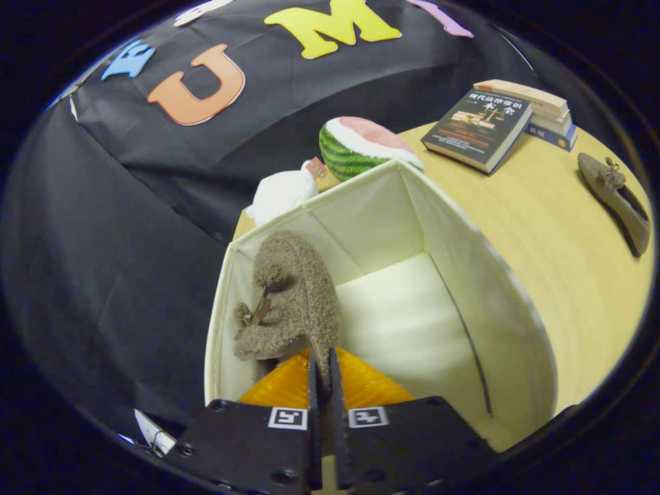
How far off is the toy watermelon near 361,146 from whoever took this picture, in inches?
~12.6in.
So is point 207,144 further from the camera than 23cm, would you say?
Yes.
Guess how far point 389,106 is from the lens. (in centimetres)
~53.5cm.
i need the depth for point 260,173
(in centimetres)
~68.5cm.
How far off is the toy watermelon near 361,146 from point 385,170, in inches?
~6.8in.
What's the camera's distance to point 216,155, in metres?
~0.605m.
